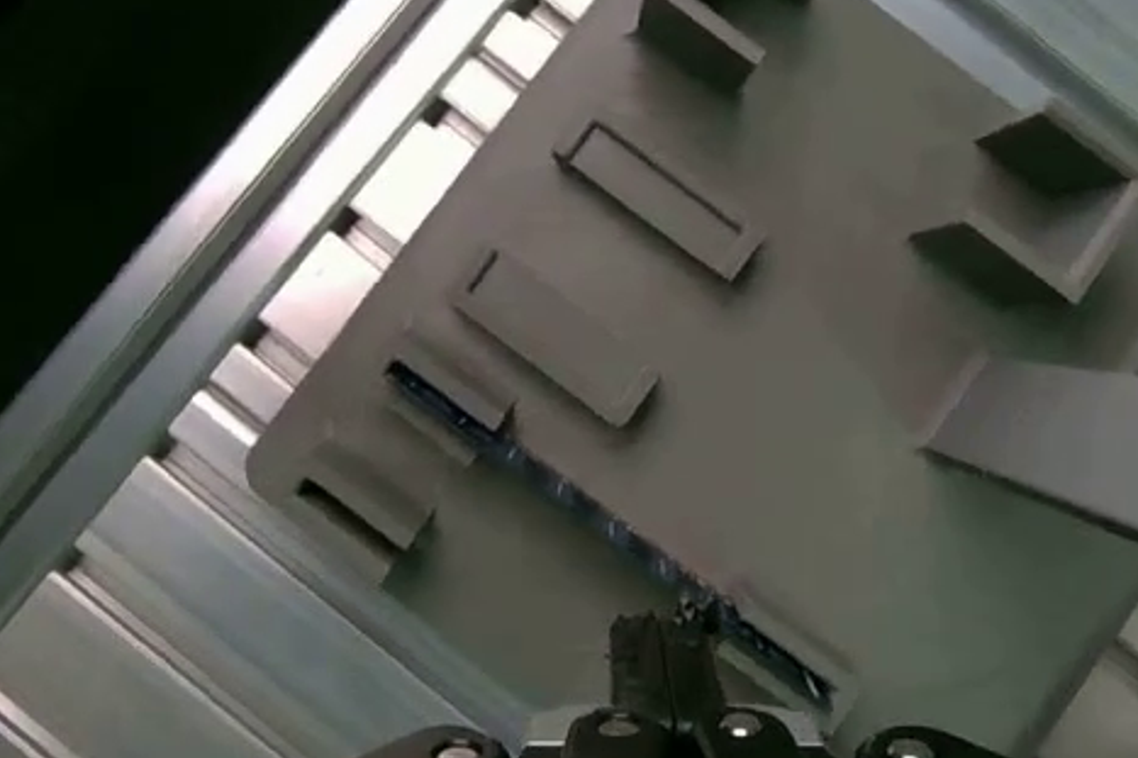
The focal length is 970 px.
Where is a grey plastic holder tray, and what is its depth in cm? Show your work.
Pixel: (683, 291)
Endpoints: (473, 159), (1110, 638)
Span in pixels = √((1110 − 473)² + (638 − 159)²) = 797 px
Physical span ≈ 21.7 cm
Distance = focal length × physical span ÷ span in pixels = 970 × 21.7 ÷ 797 = 26.4 cm
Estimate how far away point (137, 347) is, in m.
0.264
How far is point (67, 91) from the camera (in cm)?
104.4
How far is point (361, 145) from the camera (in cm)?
26.7
